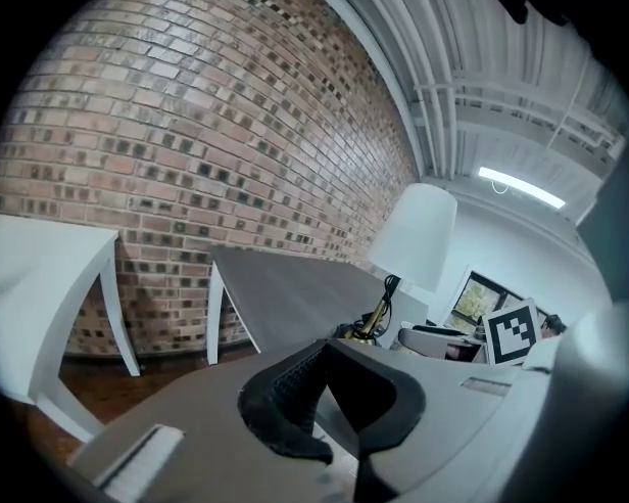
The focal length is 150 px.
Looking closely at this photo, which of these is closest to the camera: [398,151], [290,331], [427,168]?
[290,331]

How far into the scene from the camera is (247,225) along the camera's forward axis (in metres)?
0.706

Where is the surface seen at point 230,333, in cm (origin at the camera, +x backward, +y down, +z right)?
(-84.2, 51.9, -54.1)

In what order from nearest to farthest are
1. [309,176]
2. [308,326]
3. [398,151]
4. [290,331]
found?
[290,331] → [308,326] → [309,176] → [398,151]

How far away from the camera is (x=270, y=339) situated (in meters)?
0.281

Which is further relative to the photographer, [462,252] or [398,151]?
[462,252]

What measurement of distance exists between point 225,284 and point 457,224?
352.8 centimetres

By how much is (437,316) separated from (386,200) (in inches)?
98.33

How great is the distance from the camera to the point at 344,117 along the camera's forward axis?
2.602ft

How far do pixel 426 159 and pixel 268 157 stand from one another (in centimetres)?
275.1

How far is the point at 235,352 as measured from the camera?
2.966 feet

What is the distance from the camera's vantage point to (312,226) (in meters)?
0.992

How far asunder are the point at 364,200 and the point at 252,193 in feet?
3.126

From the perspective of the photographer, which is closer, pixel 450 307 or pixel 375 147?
pixel 375 147

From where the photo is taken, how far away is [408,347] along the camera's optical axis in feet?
0.598

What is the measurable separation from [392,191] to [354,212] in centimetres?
74.8

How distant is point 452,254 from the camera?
2.265 meters

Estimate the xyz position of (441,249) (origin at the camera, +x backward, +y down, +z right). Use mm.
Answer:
(-215, -4, 215)

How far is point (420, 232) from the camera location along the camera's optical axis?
22.1 cm

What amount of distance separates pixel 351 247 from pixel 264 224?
35.39 inches

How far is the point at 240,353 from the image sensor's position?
36.52 inches

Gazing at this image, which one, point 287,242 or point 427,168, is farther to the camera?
point 427,168

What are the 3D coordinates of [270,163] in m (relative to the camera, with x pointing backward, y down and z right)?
(-0.655, -0.413, -0.208)
